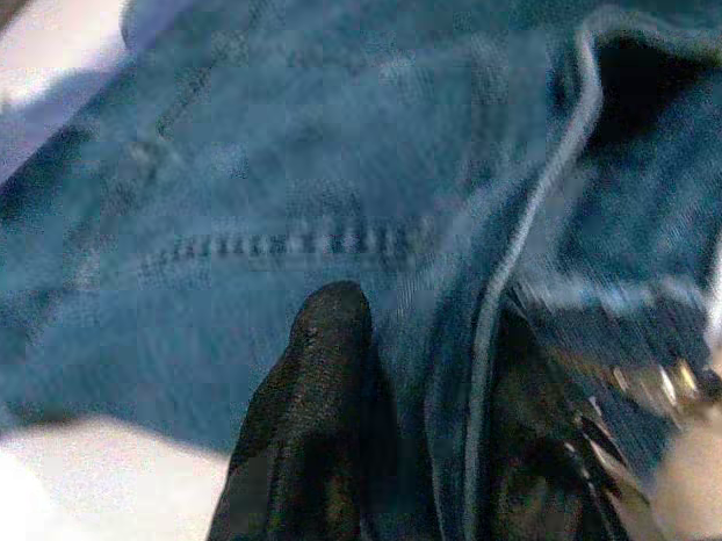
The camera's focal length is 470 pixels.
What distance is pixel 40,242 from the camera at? The range from the camera to pixel 40,242 is 8.7 in.
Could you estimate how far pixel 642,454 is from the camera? The camera sees pixel 642,454 at a depth of 3.1 in.
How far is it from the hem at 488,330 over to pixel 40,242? Between the hem at 488,330 and pixel 40,242, the distance is 9.0 in.
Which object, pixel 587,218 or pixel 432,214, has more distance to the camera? Looking at pixel 587,218 and pixel 432,214, the one further back is pixel 432,214.
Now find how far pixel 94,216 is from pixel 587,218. The real-world distance between pixel 587,218 and pixel 94,216 is approximately 7.9 in.
